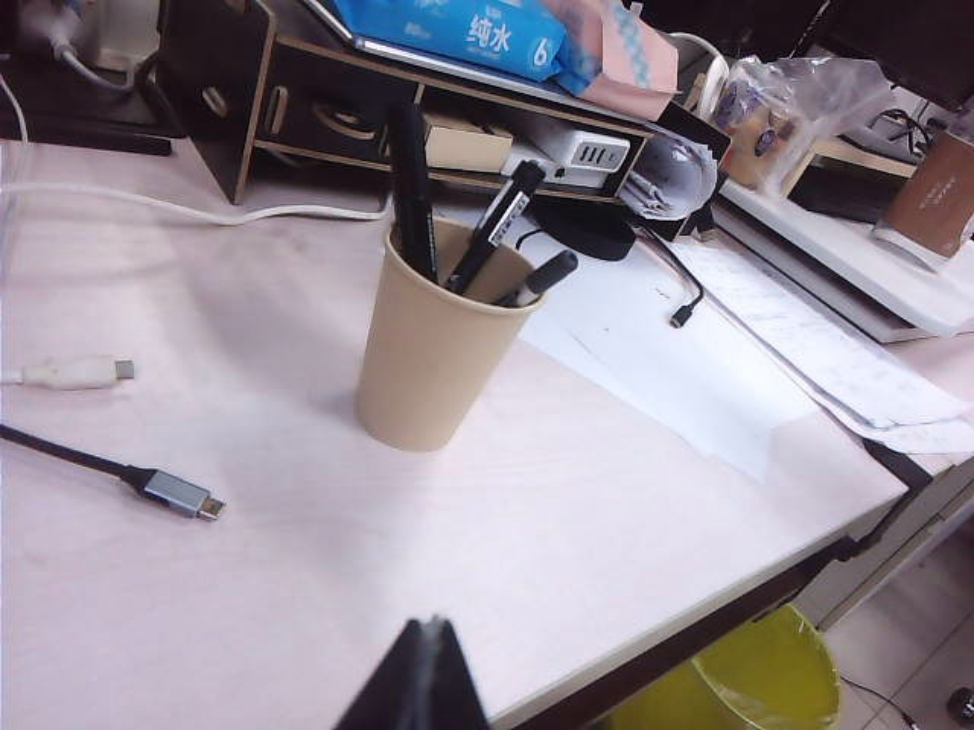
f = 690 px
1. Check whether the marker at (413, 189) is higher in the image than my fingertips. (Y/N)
Y.
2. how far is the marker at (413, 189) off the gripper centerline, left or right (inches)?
About 1.1 in left, I think.
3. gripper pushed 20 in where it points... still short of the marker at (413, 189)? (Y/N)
N
